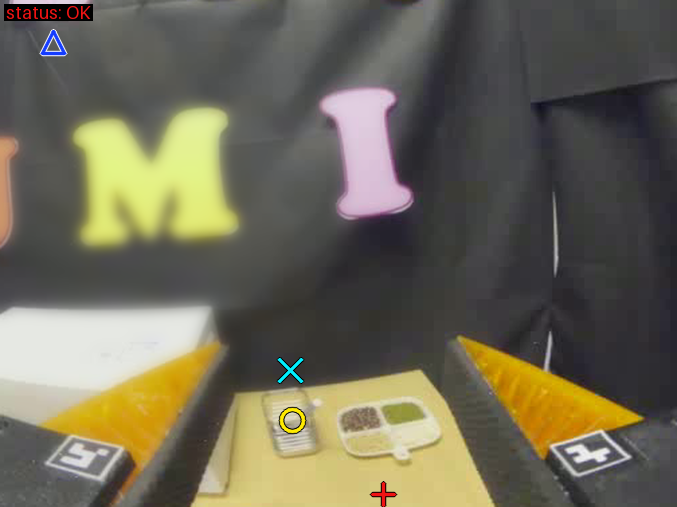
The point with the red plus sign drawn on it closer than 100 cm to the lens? yes
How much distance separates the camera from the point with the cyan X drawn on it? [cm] 99.3 cm
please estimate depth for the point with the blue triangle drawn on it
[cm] 73.1 cm
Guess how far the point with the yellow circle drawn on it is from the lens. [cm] 70.1 cm
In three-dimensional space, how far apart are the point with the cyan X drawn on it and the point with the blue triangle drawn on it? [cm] 106.1 cm
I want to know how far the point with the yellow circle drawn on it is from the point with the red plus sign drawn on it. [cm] 22.9 cm
